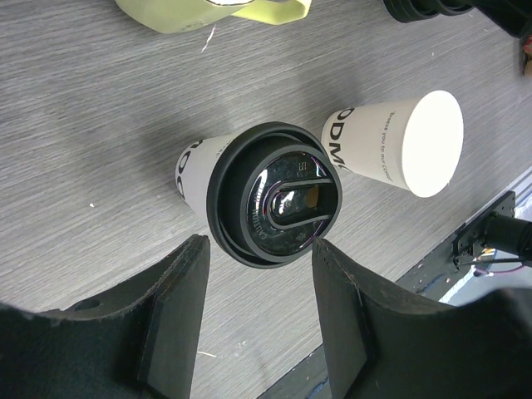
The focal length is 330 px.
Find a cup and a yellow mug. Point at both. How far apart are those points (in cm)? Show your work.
Cup: at (403, 145), depth ≈ 25.1 cm
Yellow mug: at (163, 16), depth ≈ 18.3 cm
Gap in the image plane ≈ 17.6 cm
Depth gap = 25.1 - 18.3 = 6.8 cm
Distance = √(gap in the image plane² + depth gap²) = √(17.6² + 6.8²) = 18.9 cm
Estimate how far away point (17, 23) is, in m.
0.199
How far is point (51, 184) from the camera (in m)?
0.226
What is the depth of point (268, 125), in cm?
18.2
